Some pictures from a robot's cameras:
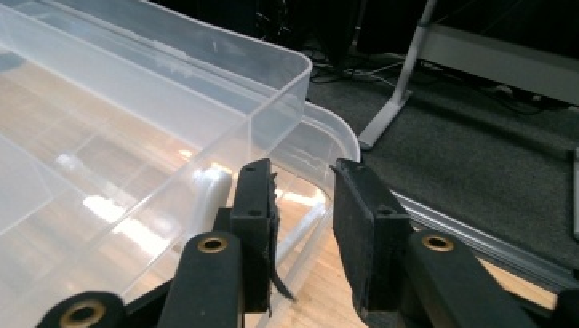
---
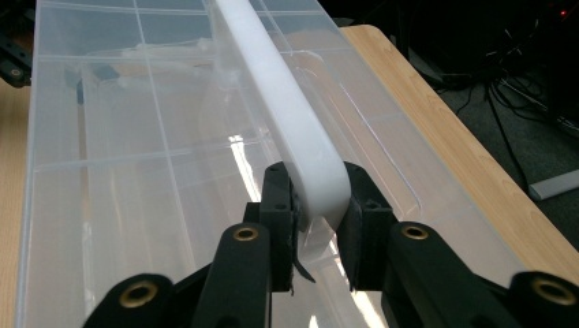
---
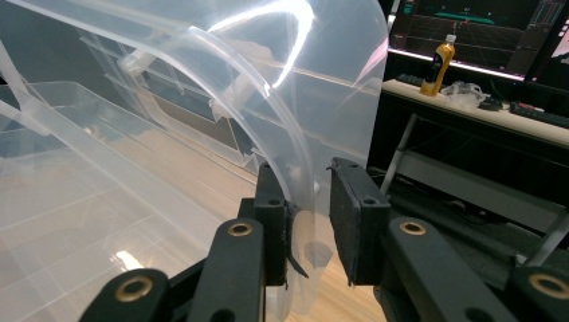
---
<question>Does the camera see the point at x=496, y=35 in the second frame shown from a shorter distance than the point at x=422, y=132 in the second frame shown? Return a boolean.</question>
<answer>false</answer>
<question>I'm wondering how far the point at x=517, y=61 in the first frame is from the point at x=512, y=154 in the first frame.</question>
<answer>Estimated: 0.37 m.</answer>
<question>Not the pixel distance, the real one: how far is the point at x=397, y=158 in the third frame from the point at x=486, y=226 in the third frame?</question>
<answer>Around 0.74 m.</answer>
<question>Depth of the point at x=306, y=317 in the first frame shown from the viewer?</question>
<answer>Roughly 0.26 m.</answer>
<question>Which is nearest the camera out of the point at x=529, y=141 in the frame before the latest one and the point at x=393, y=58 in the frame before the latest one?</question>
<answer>The point at x=393, y=58 in the frame before the latest one, I think.</answer>
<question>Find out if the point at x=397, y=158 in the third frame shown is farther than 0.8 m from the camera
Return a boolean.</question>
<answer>true</answer>
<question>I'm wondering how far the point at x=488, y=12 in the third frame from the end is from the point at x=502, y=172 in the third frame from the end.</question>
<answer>~0.64 m</answer>
